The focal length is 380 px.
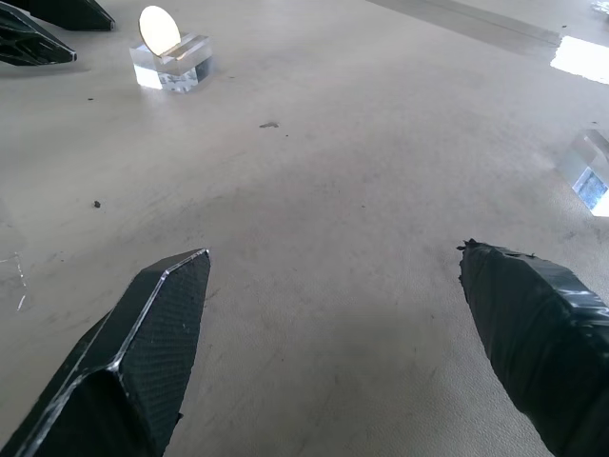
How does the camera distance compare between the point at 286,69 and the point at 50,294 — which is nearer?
the point at 50,294

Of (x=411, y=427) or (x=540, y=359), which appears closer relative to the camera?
(x=540, y=359)

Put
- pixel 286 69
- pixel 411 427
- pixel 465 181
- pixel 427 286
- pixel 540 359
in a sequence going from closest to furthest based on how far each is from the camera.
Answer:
pixel 540 359 < pixel 411 427 < pixel 427 286 < pixel 465 181 < pixel 286 69

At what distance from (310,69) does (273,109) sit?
0.169 feet

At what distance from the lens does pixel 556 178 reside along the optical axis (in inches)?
6.43

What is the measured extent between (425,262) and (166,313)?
88 mm

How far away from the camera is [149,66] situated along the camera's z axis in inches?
7.85

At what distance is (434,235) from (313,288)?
5.1 centimetres

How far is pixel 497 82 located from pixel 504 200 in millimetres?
112

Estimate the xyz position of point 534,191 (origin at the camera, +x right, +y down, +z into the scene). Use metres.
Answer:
(0.099, -0.017, 0.157)

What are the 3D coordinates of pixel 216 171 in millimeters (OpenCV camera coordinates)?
(-35, -25, 159)

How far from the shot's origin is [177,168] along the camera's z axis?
160mm

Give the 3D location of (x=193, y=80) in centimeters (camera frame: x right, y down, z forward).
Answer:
(-5.8, -8.4, 20.8)

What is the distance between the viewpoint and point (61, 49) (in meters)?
0.215

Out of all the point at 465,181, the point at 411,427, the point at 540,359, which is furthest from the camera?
the point at 465,181

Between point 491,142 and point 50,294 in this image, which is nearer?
point 50,294

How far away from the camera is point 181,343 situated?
7.9 centimetres

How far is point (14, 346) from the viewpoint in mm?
101

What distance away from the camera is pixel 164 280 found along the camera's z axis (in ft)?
0.246

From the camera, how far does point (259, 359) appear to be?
103 millimetres

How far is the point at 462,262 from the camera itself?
9.9cm
